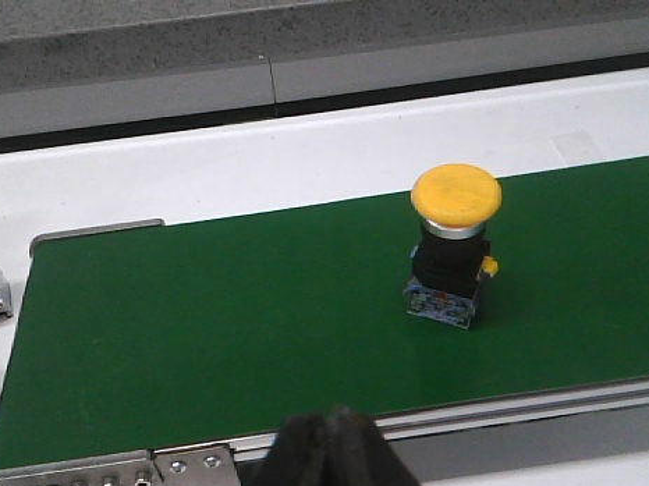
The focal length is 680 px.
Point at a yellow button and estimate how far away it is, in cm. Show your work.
Location: (456, 195)
Edge pixels: (411, 196), (500, 196)
Span in pixels = 500 - 411 = 89 px
Physical span ≈ 3.8 cm
Distance from the camera = focal length · physical span / span in pixels = 680 · 3.8 / 89 = 29.0 cm
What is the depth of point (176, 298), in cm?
36.3
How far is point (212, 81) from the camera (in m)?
0.552
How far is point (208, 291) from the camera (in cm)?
36.5
